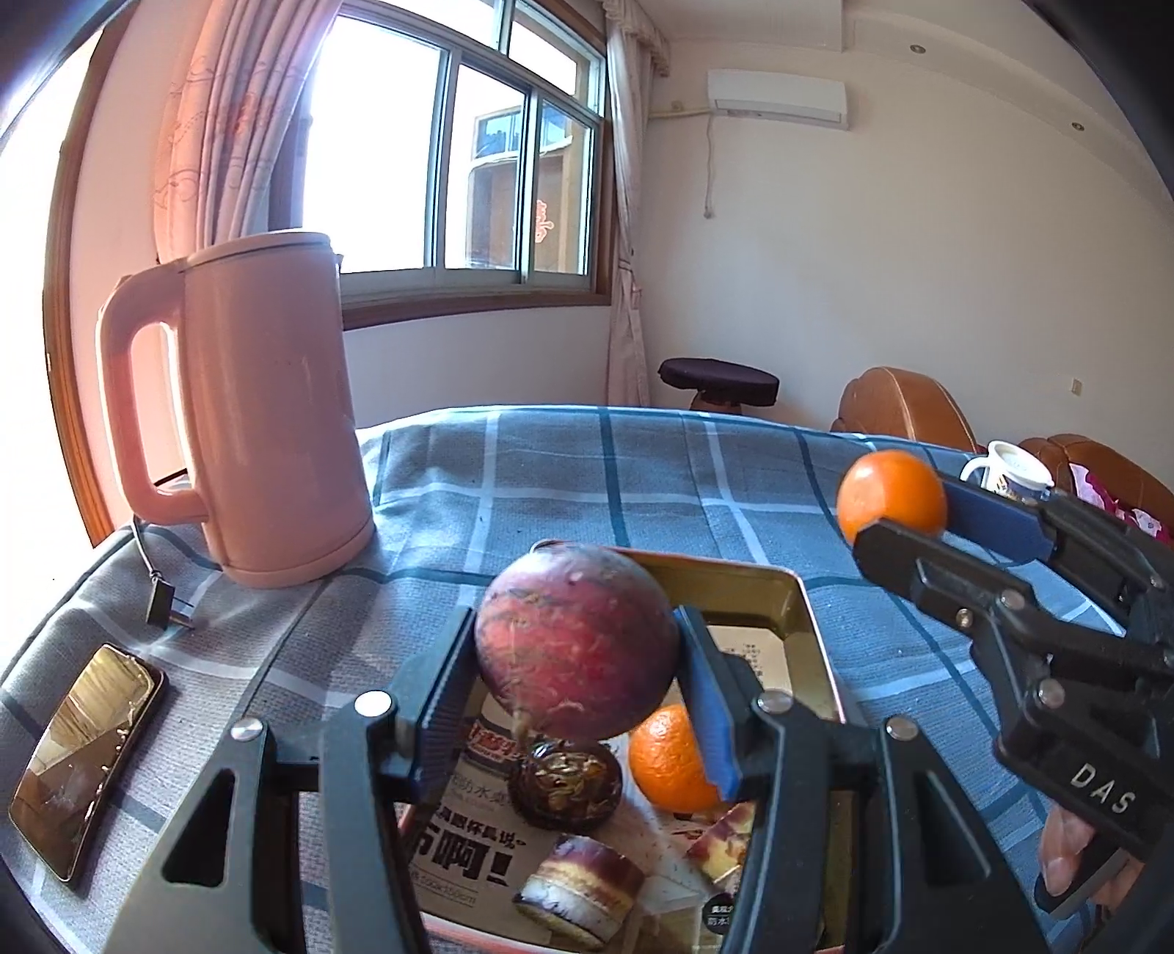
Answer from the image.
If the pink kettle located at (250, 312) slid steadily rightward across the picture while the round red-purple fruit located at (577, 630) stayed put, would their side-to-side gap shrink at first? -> yes
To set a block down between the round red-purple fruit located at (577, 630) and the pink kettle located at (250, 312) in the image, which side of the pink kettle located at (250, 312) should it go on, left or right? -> right
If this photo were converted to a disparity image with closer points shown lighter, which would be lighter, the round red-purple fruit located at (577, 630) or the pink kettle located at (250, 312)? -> the round red-purple fruit
